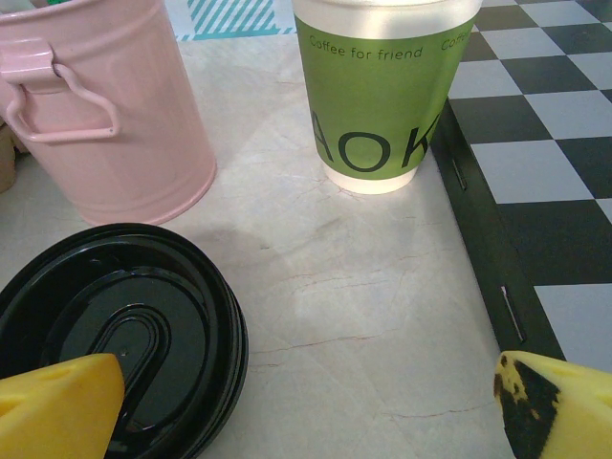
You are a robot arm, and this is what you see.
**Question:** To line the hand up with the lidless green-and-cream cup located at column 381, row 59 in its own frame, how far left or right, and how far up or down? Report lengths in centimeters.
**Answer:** It's 3.0 centimeters to the right and 6.8 centimeters up in the gripper's frame.

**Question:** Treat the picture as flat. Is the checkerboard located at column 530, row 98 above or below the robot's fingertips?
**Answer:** In the picture, the checkerboard located at column 530, row 98 is above the robot's fingertips.

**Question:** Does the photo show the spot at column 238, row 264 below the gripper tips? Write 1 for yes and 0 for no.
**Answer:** 0.

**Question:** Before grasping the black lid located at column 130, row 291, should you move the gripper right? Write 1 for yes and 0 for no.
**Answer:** 0

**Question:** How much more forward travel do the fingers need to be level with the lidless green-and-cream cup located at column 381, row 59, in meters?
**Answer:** Approximately 0.097 meters.

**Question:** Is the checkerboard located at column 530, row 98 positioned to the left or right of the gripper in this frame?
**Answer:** Right, I think.

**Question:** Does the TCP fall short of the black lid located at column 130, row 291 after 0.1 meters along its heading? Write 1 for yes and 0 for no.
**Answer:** 0

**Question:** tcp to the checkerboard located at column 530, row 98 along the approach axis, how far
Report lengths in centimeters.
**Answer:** 14.6 centimeters along the approach axis.

